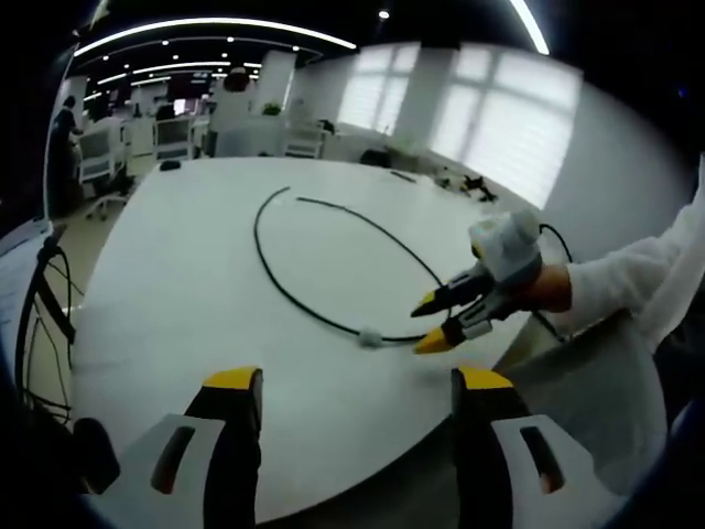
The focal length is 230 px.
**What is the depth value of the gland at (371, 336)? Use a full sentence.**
The gland at (371, 336) has a depth from the camera of 30.1 centimetres.

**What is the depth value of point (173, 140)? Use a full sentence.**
Point (173, 140) has a depth from the camera of 161.1 centimetres.

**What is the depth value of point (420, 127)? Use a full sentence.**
Point (420, 127) has a depth from the camera of 255.9 centimetres.

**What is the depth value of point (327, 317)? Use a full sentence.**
Point (327, 317) has a depth from the camera of 32.7 centimetres.

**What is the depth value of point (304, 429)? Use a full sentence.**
Point (304, 429) has a depth from the camera of 19.2 centimetres.

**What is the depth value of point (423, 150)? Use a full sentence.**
Point (423, 150) has a depth from the camera of 262.0 centimetres.

